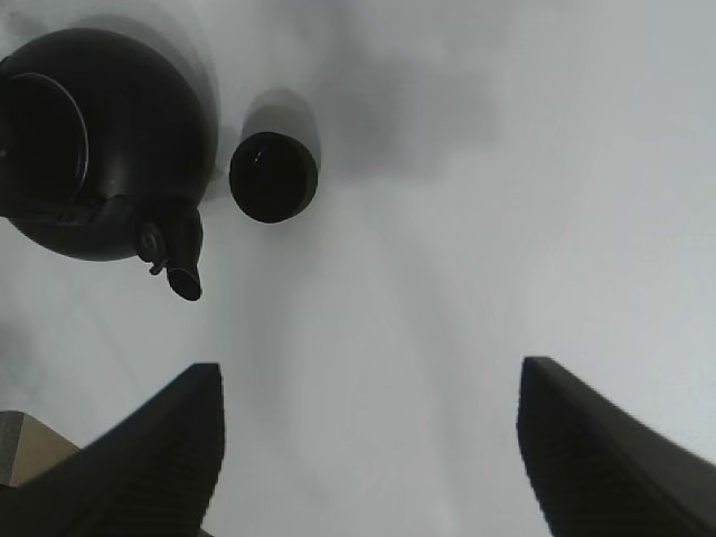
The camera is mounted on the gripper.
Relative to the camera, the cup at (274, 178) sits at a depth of 32.6 centimetres.
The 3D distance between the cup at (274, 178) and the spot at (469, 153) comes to 11.2 centimetres.
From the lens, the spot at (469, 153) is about 30.5 centimetres away.
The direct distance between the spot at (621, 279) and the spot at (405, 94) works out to 15.1 centimetres.
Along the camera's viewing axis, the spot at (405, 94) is 31.1 centimetres out.
